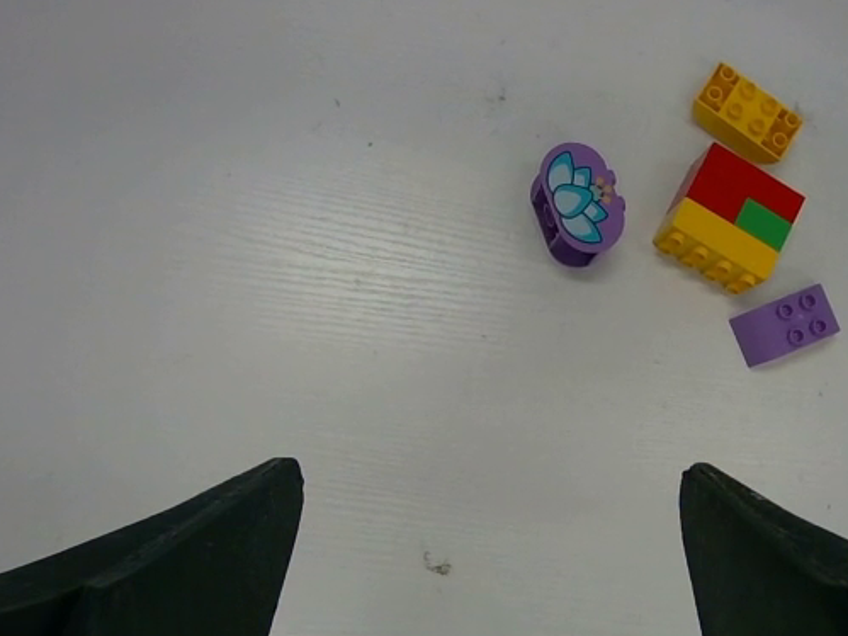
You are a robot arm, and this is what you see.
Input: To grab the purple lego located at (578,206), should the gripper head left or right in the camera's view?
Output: right
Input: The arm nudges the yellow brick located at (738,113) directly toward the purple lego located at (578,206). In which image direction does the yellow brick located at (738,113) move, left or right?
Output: left
